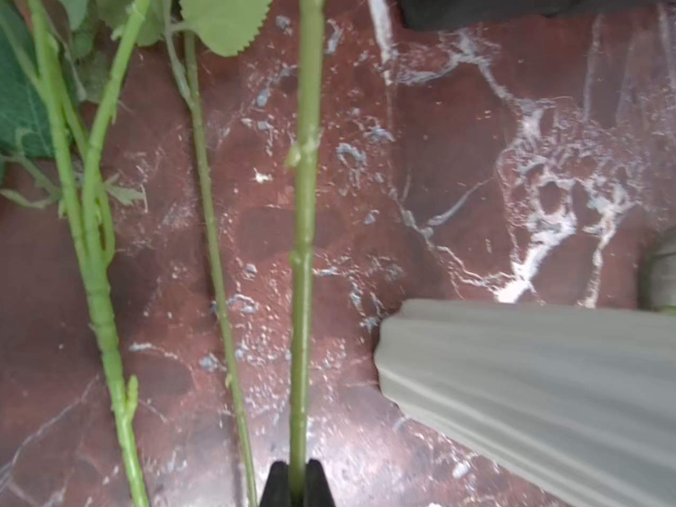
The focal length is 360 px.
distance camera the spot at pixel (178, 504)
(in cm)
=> About 13.3 centimeters.
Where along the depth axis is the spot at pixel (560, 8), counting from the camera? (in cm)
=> 24.4 centimeters or so.
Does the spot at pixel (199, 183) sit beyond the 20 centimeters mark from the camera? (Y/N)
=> N
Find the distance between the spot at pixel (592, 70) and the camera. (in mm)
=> Roughly 286 millimeters.
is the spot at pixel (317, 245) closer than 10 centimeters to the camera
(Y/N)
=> N
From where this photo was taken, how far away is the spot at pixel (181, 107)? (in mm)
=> The spot at pixel (181, 107) sits about 142 millimeters away.
